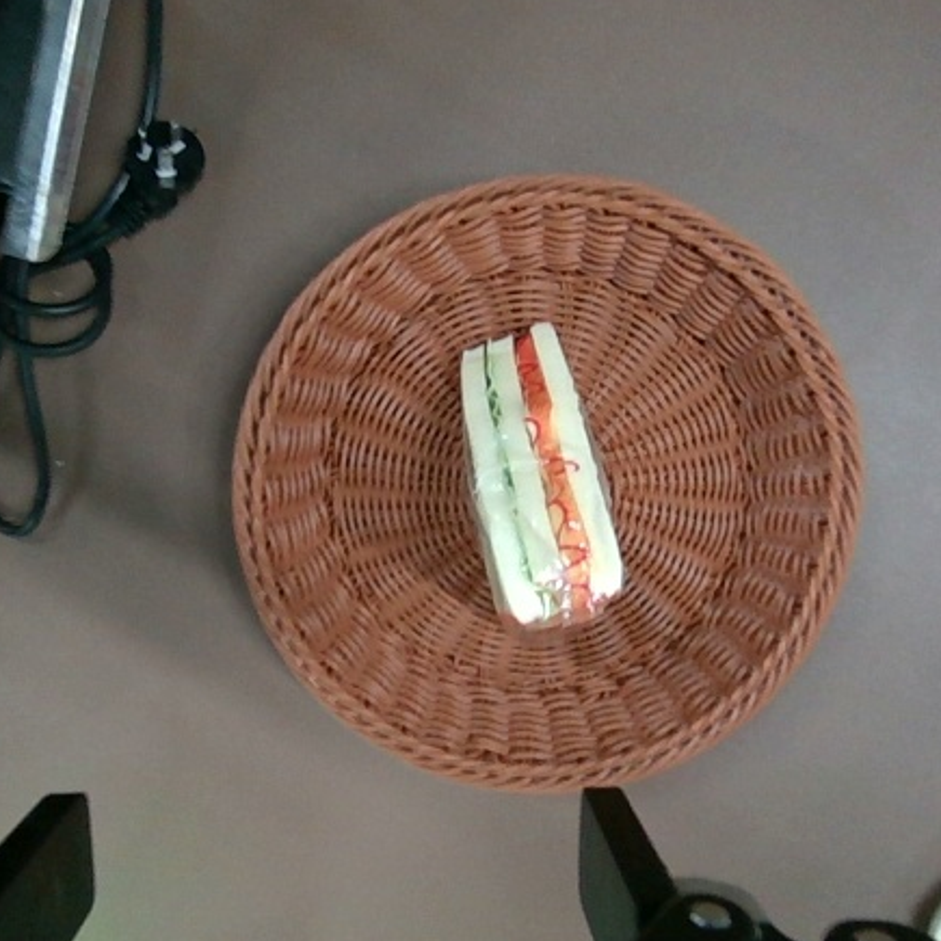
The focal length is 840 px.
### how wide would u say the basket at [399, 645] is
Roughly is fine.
Somewhere near 29 cm.

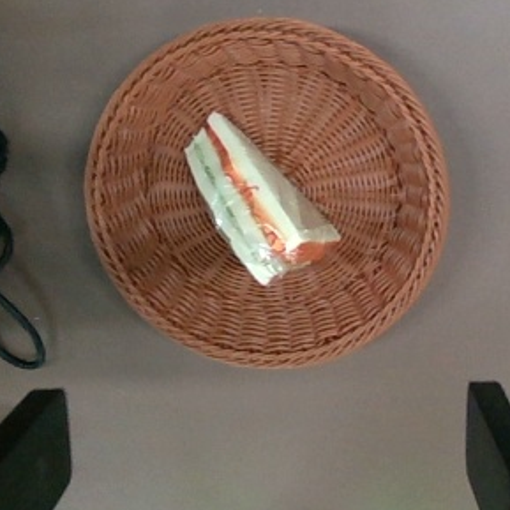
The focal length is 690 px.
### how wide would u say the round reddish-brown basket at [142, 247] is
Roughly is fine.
Somewhere near 29 cm.

